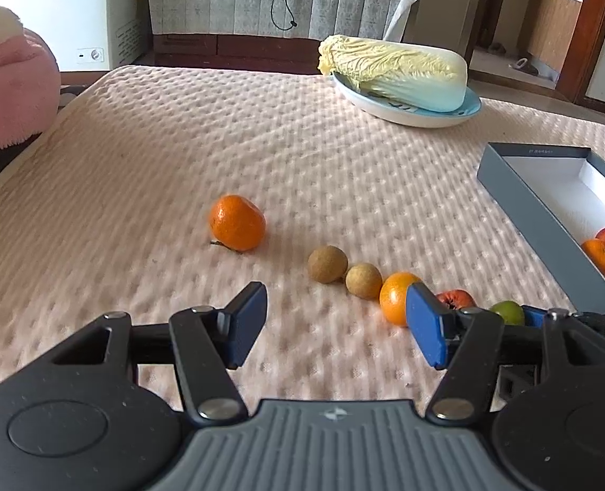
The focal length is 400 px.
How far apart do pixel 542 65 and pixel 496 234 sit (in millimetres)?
3251

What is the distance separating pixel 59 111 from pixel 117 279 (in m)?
0.30

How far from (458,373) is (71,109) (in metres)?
0.49

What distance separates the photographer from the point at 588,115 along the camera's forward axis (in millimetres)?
2072

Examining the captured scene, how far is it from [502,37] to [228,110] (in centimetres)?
354.1

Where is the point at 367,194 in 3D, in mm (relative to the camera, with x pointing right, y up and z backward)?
(57, 44, -342)

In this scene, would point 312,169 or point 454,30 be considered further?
point 454,30

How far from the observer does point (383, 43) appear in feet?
1.48

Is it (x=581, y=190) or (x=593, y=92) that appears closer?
(x=581, y=190)

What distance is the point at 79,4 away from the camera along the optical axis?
125.9 centimetres

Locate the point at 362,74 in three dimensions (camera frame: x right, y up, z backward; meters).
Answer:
(0.073, 0.213, -0.460)

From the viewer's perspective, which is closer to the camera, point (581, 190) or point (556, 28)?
point (581, 190)

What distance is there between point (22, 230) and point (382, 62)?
0.43 metres

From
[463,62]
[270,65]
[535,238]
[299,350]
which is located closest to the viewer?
[299,350]

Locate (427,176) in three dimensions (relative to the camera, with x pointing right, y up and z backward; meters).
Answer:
(0.123, 0.068, -0.374)

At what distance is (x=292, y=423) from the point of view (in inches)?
2.28

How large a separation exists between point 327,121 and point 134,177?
0.23 m

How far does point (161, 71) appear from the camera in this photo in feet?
1.70

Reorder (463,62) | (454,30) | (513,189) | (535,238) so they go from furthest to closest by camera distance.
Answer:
(454,30)
(463,62)
(513,189)
(535,238)

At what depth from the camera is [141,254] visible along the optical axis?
26.4 centimetres

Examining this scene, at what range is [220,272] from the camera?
0.26 m

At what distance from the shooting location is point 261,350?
0.22 metres

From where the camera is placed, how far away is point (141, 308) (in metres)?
0.23
